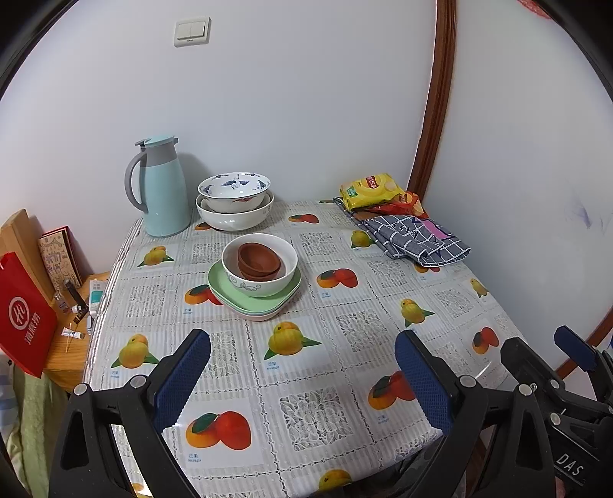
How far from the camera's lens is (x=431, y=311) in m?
0.420

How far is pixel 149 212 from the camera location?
46.3 cm

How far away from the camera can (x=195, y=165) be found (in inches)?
22.17

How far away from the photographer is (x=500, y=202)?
1.644ft

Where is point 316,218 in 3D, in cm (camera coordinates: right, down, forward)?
(3.9, -13.4, 64.3)

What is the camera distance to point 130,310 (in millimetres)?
336

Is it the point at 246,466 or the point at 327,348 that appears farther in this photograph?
the point at 327,348

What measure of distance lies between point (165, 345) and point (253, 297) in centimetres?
16.7

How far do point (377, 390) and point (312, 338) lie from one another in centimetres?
12.9

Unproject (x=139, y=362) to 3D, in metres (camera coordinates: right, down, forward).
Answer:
(-0.245, 0.144, 0.270)

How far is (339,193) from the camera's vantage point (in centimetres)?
77.2

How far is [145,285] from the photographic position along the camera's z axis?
15.14 inches

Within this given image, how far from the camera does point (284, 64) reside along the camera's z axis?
1.500 feet

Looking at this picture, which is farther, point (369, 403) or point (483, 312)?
point (483, 312)

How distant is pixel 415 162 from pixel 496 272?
0.505 m

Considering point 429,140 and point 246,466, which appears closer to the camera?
point 246,466

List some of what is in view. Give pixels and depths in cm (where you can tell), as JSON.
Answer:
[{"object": "folded checked cloth", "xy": [417, 239]}, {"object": "larger white bowl", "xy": [233, 220], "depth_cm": 49.3}, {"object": "blue-patterned bowl", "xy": [233, 191], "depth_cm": 60.9}, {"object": "pale blue thermos jug", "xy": [163, 191], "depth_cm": 44.9}, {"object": "red bag", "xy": [25, 321]}, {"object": "low wooden stand", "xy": [72, 344]}]

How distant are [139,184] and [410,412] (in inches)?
26.89
